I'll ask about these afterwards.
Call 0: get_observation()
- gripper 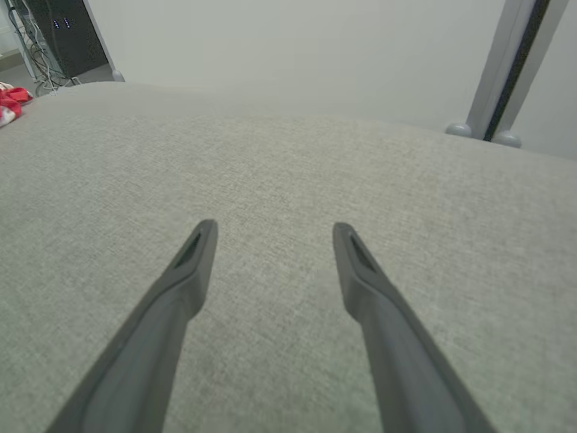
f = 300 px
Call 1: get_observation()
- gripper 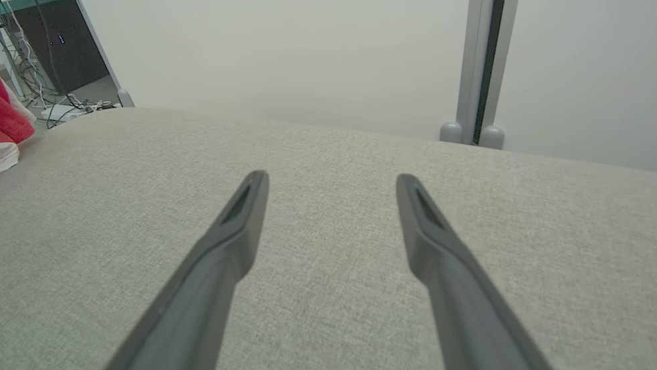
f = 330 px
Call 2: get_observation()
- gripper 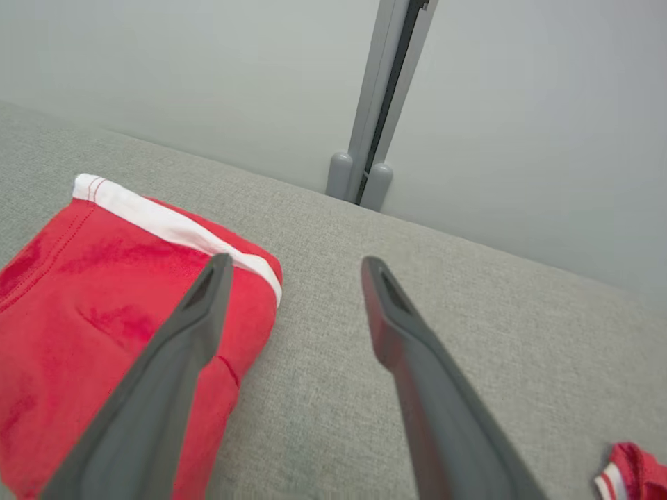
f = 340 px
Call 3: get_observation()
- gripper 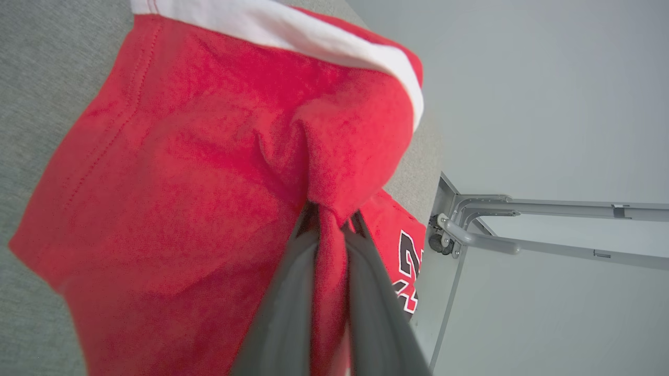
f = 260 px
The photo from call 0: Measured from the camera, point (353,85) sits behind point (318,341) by 43 cm.
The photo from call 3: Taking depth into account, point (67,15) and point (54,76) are 4 cm apart.
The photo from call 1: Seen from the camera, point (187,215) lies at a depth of 27 cm.
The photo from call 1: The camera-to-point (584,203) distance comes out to 24 cm.
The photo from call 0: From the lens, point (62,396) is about 11 cm away.
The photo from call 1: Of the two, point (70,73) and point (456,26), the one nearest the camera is point (456,26).
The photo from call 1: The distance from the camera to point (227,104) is 85 cm.
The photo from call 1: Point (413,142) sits 35 cm from the camera.
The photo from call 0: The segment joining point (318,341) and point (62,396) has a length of 10 cm.
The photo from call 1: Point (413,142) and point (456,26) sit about 28 cm from each other.
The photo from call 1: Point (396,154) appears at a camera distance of 33 cm.
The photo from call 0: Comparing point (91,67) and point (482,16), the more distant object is point (91,67).
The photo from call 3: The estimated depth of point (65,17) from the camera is 12 cm.
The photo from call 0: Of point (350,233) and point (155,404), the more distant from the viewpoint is point (350,233).
